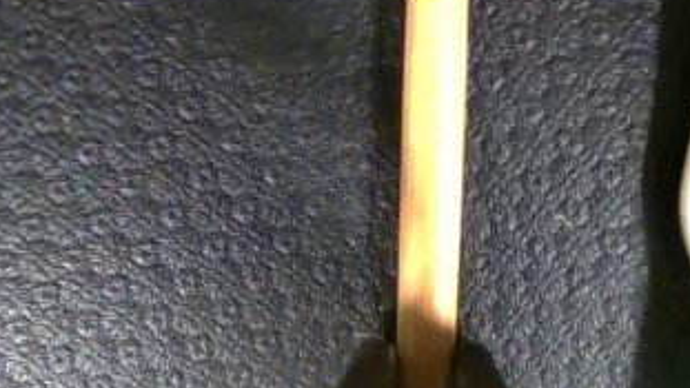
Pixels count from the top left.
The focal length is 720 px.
Q1. How far off is the spot at (154, 218) from the round black tray at (41, 162) in cm? Leave out the unit.
A1. 1.6

Q2. Give me the range from the camera to the thin wooden stick at (433, 52). Answer in cm. Leave out the unit.
A2. 8.8

Q3. What's the camera's distance to the round black tray at (41, 162) in cm? Leave out the unit.
A3. 9.7

Q4. please estimate depth for the spot at (154, 218)
Answer in cm. Leave out the unit.
A4. 9.8

Q5. Camera-to-spot at (451, 324) range in cm? Leave out the unit.
A5. 9.5

Q6. camera to the spot at (274, 364) distance pls
Answer in cm. Leave out the unit.
A6. 10.2

Q7. Say whether the spot at (600, 189) is located less than 5 centimeters from the camera that shot this.
A7. No.

Q8. Looking at this photo, what's the depth of the spot at (309, 380) in cm? Leave out the unit.
A8. 10.2

